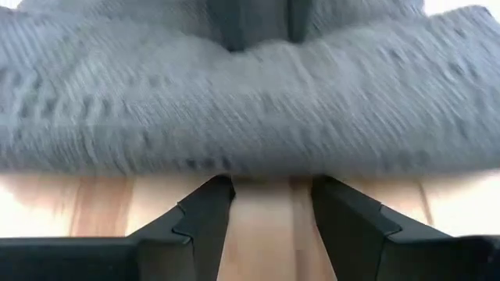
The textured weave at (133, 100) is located 6.5 centimetres from the end effector's fingertips.
